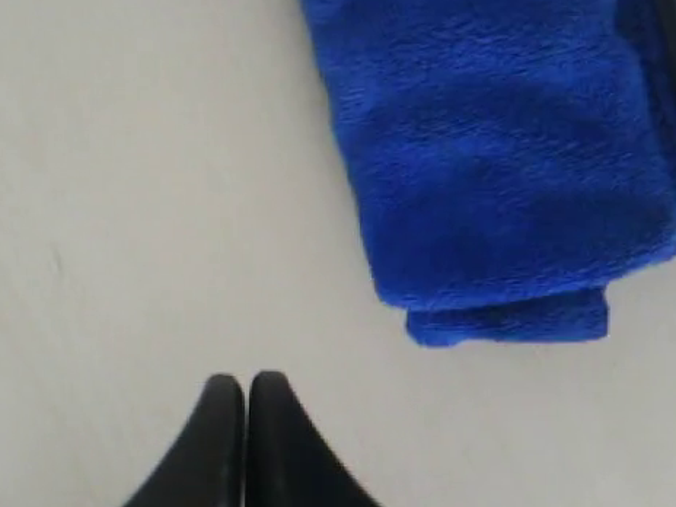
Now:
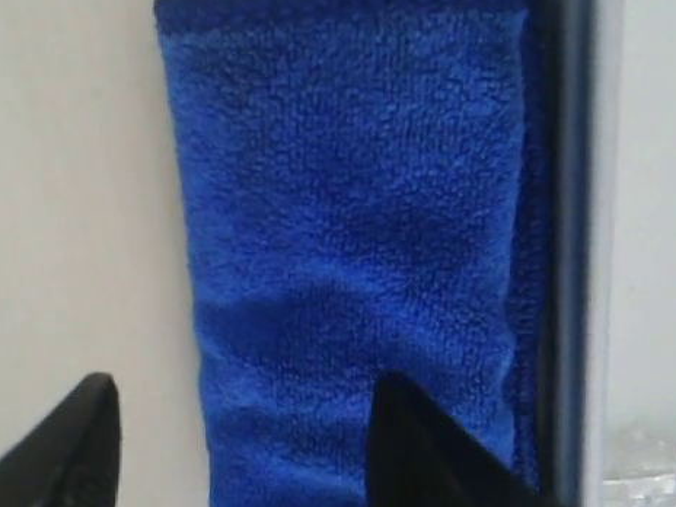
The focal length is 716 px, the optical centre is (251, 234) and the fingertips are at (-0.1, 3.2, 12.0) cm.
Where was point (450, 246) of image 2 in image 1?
out of view
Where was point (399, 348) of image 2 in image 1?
out of view
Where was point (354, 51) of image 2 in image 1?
out of view
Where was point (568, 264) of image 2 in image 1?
out of view
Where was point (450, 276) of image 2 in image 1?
out of view
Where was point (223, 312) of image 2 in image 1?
[332, 24]
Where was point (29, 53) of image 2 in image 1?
out of view
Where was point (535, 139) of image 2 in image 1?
out of view
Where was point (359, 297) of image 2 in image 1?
out of view
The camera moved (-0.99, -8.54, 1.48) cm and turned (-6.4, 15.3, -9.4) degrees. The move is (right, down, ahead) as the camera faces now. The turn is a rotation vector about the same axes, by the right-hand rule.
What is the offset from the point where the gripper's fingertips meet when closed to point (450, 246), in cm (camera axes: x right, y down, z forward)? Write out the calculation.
Same point in image 1: out of view, so can't triangulate
Depth by eye ≈ 13.3 cm
Right of the camera = (x − centre x) × depth / focal length = (450 − 251) × 13.3 / 716 = 3.7 cm
Down from the camera = (y − centre y) × depth / focal length = (246 − 234) × 13.3 / 716 = 0.2 cm
From the fingertips = (right, down, depth) − fingertips = (3.7, 0.2, 13.3) − (-0.1, 3.2, 12.0) = (3.8, -3.0, 1.3) cm
If I closed now, would that point be between the fingertips? no
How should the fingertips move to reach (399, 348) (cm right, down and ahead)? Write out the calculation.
Same point in image 1: out of view, so can't triangulate
Depth by eye ≈ 13.9 cm
Right of the camera = (x − centre x) × depth / focal length = (399 − 251) × 13.9 / 716 = 2.9 cm
Down from the camera = (y − centre y) × depth / focal length = (348 − 234) × 13.9 / 716 = 2.2 cm
From the fingertips = (right, down, depth) − fingertips = (2.9, 2.2, 13.9) − (-0.1, 3.2, 12.0) = (3.0, -1.0, 1.9) cm
If I closed now, would that point be between the fingertips? no
